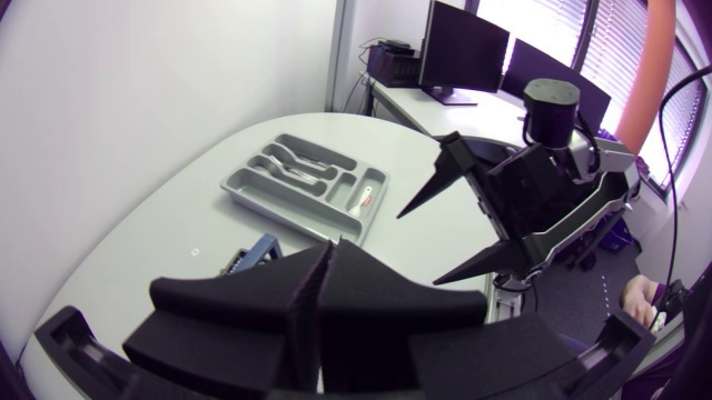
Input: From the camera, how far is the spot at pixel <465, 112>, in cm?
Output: 125.8 cm
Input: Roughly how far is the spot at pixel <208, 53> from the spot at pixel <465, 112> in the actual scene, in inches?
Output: 49.6 in
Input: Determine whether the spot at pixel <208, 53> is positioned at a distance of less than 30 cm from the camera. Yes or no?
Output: No
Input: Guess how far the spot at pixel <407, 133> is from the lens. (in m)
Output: 0.955 m
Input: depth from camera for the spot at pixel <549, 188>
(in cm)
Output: 15.1 cm
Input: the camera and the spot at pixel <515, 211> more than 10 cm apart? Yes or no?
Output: Yes
